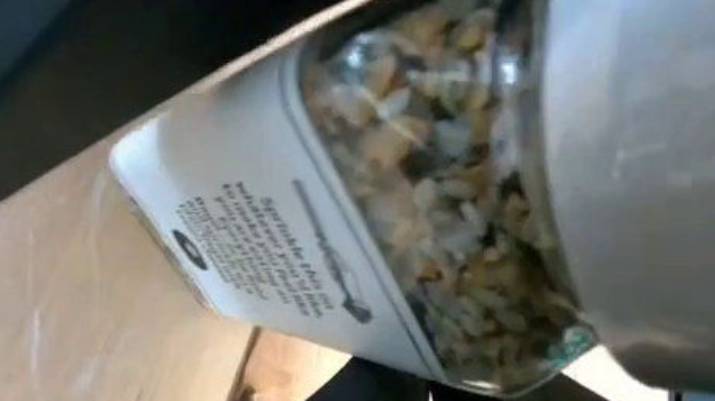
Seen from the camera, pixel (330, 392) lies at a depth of six centimetres.
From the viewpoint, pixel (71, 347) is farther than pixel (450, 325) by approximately five centimetres.
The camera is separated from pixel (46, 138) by six centimetres.
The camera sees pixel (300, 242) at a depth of seven centimetres.
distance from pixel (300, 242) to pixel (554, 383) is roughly four centimetres
